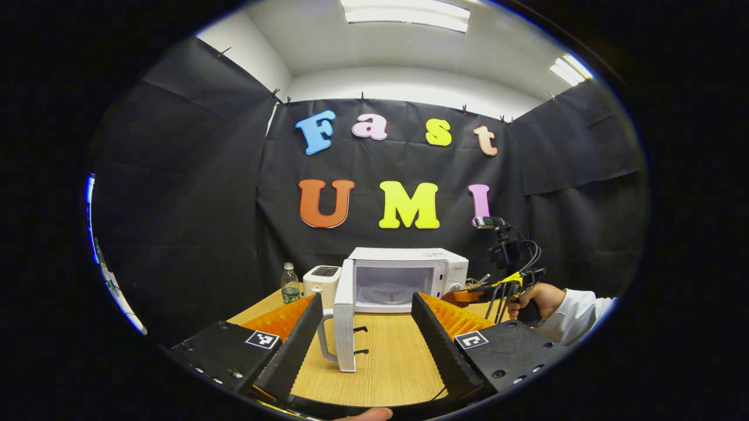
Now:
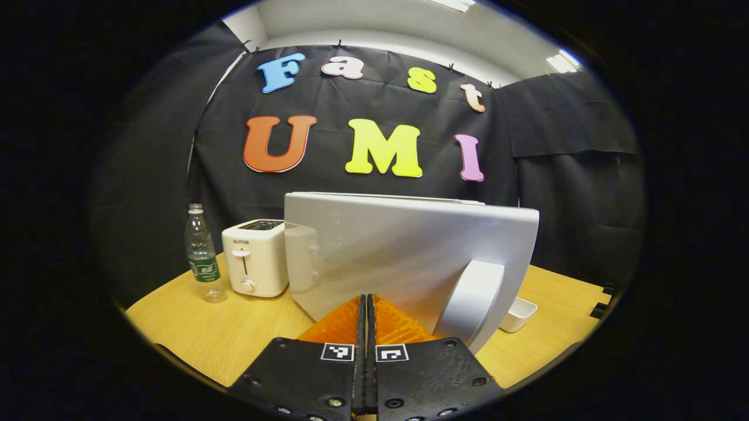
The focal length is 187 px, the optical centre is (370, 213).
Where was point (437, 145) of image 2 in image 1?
[452, 198]
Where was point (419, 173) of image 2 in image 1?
[437, 224]
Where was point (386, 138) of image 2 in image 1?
[410, 197]
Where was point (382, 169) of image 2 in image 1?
[407, 224]
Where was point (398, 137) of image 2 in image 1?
[420, 195]
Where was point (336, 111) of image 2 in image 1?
[369, 175]
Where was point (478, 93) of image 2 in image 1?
[491, 134]
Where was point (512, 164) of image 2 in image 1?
[524, 202]
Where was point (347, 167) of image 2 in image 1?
[381, 224]
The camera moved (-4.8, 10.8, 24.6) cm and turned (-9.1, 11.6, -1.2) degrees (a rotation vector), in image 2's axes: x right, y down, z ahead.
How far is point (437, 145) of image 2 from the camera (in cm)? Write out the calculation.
Match in image 1: (452, 198)
Lens distortion: too large to triangulate
Depth ≈ 78.9 cm
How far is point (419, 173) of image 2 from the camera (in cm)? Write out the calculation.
Match in image 1: (437, 224)
Lens distortion: too large to triangulate
Depth ≈ 77.9 cm
